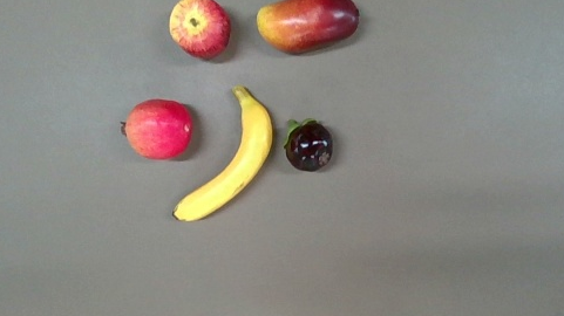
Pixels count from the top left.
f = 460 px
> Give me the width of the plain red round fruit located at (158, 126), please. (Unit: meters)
0.081 meters
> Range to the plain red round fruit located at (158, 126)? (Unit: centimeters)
53.5 centimeters
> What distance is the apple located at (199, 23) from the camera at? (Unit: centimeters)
52.1 centimeters
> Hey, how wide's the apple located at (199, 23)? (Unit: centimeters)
7.2 centimeters
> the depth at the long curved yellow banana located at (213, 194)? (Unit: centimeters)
57.7 centimeters
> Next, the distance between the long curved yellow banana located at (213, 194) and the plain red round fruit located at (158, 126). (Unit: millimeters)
107 millimeters
